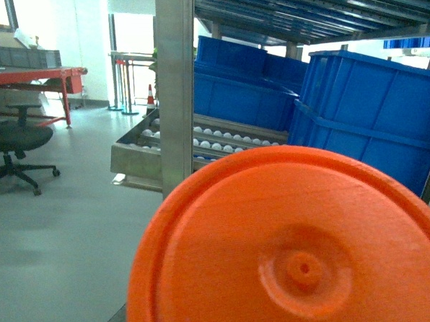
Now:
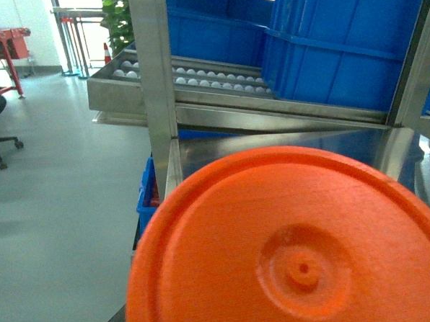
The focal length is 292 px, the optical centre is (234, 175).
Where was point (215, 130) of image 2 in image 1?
hidden
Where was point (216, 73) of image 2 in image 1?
[242, 136]
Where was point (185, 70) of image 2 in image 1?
[212, 132]
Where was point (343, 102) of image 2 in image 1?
hidden
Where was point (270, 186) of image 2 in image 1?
moved
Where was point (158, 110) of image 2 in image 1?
[174, 181]
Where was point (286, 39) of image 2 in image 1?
[312, 118]
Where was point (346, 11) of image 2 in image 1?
[376, 98]
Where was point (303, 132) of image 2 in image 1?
hidden
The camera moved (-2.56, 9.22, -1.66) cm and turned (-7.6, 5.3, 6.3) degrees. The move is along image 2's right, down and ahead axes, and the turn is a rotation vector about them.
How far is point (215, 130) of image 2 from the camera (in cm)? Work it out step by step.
Same point in image 1: hidden, so can't triangulate
Depth by eye ≈ 71.8 cm
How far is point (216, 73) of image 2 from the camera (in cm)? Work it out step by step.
Same point in image 1: (242, 136)
Lens distortion: small
With the camera's turn undone = (242, 136) rotated by (7.6, -5.3, -6.3) degrees = (208, 96)
Disparity in y = 96 - 73 = 23 px
Pixels from centre = 96 - 175 = -79 px
Depth = (focal length · move down - pixels from centre · move ahead) / disparity = (292 · 9.22 - (-79) · (-1.66)) / 23 = (2692.24 - 131.14) / 23 = 2561.1 / 23 = 111.4 cm
